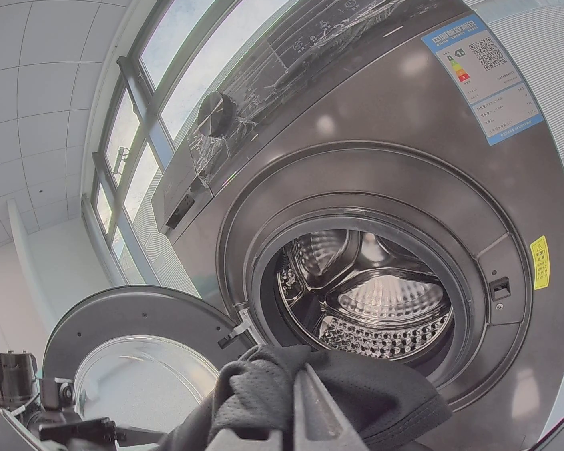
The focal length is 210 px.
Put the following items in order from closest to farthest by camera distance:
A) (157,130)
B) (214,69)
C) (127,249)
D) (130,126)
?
1. (214,69)
2. (157,130)
3. (130,126)
4. (127,249)

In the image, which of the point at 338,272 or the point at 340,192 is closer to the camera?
the point at 340,192

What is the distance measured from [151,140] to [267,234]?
1.75 meters

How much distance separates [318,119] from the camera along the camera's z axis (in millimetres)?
195

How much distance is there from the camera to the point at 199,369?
286 millimetres

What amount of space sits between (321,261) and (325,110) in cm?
45.5

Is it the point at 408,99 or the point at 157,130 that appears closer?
the point at 408,99

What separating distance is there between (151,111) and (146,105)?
0.10 m

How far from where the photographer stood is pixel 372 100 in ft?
0.54

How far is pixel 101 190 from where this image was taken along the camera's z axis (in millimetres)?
2539

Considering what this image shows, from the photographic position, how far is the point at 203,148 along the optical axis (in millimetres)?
280

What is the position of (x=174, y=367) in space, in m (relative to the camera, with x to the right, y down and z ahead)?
(-0.174, 0.224, 0.263)

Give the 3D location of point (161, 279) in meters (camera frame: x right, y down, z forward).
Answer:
(-1.458, 0.621, 2.246)

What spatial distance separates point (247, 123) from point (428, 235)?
22.7 centimetres

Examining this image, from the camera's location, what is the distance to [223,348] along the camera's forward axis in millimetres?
319

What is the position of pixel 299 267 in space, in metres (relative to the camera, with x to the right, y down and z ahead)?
(0.053, 0.126, 0.623)

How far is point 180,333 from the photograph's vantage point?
11.81 inches

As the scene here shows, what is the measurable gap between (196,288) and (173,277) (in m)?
1.95

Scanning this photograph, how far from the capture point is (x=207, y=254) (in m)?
0.35

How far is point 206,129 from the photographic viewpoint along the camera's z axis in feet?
0.83

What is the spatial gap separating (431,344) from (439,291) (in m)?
0.24

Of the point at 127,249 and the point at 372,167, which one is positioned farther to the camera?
the point at 127,249

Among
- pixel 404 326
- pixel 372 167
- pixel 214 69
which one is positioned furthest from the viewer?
pixel 214 69
